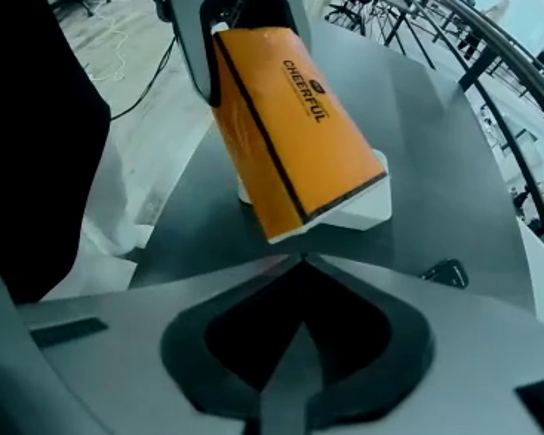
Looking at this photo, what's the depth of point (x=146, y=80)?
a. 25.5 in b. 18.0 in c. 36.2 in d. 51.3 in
d.
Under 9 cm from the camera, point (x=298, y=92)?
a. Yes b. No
b.
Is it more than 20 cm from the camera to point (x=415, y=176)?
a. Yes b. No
a.
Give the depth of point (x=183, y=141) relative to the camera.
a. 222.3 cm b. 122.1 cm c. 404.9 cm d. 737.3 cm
b.
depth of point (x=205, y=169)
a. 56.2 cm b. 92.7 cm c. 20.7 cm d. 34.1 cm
d.
